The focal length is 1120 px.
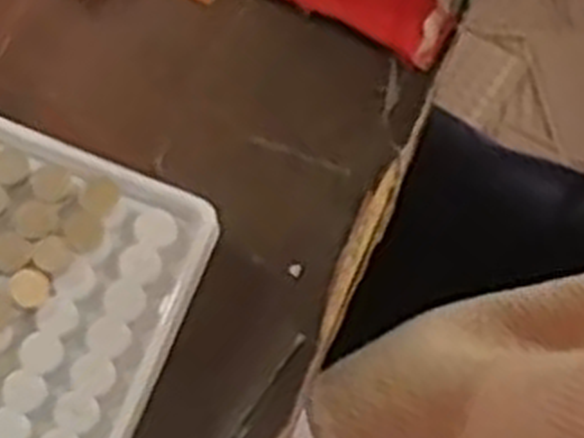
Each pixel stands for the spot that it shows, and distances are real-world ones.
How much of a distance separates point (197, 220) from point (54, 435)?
0.075m

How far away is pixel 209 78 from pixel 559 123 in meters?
0.756

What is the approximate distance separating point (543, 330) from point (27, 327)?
0.743 ft

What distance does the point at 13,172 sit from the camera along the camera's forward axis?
1.051 feet

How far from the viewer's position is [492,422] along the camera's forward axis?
1.324ft

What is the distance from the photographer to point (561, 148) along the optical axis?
1.071 meters

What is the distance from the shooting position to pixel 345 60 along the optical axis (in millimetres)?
367

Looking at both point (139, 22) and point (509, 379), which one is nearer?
point (139, 22)

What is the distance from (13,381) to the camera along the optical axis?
0.306 meters

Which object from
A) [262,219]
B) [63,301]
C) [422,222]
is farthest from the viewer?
[422,222]

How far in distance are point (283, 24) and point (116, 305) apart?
0.111m

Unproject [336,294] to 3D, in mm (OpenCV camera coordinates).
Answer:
(13, 23, 348)

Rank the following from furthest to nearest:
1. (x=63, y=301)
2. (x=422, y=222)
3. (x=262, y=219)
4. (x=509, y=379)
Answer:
(x=422, y=222), (x=509, y=379), (x=262, y=219), (x=63, y=301)

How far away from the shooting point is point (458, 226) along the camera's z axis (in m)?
0.518

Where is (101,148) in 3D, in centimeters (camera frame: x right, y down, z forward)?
(-6.0, -2.2, 35.1)

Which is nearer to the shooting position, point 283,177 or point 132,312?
point 132,312

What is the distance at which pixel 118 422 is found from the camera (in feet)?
1.023

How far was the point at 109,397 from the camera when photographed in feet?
1.020

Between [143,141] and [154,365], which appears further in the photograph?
[143,141]

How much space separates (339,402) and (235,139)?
11.6cm

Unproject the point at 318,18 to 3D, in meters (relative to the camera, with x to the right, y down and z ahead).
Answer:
(0.008, -0.064, 0.368)

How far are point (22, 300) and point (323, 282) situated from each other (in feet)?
0.306

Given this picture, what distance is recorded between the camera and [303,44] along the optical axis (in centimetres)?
36.8
